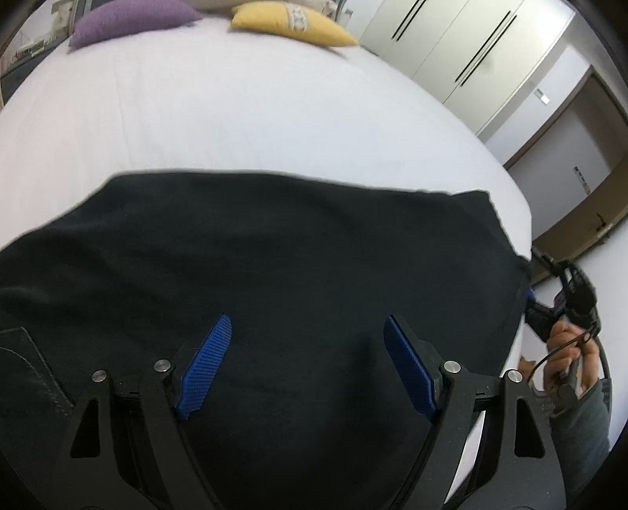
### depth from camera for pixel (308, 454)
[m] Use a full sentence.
Pixel (308, 454) is at a depth of 0.11 m.

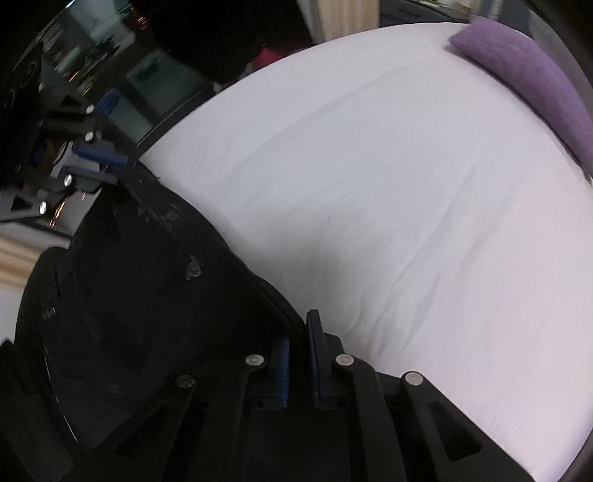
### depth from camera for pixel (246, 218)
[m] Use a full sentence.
Pixel (246, 218) is at a depth of 0.15 m.

